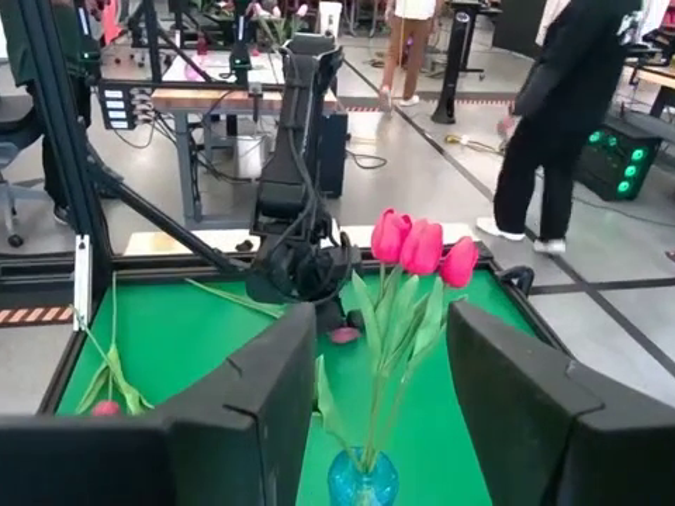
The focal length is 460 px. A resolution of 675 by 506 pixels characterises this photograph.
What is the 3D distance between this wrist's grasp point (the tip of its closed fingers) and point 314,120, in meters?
0.55

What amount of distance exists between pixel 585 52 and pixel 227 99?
1.48m

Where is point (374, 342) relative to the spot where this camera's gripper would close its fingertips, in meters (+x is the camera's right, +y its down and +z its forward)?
(0.024, 0.063, 0.303)

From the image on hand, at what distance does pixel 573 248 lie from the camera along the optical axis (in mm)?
2640

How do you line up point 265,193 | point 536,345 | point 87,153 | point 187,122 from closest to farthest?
point 536,345, point 265,193, point 87,153, point 187,122

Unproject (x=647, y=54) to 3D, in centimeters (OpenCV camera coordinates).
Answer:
(214.3, -137.5, 311.8)

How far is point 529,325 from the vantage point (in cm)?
79.0

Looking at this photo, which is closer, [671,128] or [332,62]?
[332,62]

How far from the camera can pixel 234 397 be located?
0.06 m

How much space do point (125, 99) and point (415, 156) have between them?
7.741 ft

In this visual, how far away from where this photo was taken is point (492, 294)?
0.86 meters

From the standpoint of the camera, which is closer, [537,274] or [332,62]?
[332,62]

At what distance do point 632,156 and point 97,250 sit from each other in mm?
3295

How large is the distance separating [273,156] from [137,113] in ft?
5.43

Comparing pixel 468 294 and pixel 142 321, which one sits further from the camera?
pixel 468 294

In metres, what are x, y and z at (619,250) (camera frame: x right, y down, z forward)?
(1.640, -0.013, 2.635)

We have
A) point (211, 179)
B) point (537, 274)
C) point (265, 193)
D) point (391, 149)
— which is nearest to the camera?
point (265, 193)

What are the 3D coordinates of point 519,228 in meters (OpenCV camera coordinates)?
(1.021, -0.138, 2.548)

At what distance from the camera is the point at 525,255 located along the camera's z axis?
253.0 centimetres

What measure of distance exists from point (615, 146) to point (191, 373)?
11.006ft

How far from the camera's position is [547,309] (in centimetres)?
212.6

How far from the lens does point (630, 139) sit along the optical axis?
9.777ft

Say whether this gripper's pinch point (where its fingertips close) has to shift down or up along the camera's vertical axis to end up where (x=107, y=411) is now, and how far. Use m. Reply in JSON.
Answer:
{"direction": "down", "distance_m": 0.176}

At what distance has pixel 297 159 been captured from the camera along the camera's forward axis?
601 millimetres

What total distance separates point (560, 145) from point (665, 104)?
5.579 feet

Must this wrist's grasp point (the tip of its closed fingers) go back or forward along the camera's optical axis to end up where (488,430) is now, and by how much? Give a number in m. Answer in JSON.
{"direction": "back", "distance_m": 0.026}

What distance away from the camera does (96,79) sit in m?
1.89
